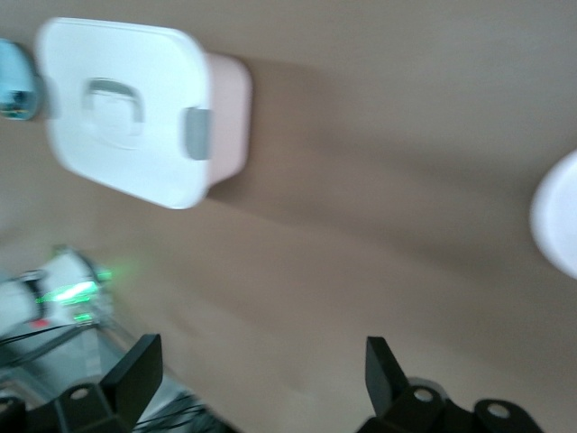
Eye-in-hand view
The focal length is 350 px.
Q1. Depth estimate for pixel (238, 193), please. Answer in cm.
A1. 64.0 centimeters

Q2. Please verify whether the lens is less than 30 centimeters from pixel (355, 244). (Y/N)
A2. N

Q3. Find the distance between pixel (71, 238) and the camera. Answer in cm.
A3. 96.6 centimeters

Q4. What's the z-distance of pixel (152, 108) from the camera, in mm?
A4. 472 millimeters

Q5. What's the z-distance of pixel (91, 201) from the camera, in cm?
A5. 86.7 centimeters

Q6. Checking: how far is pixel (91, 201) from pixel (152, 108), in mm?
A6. 514 millimeters

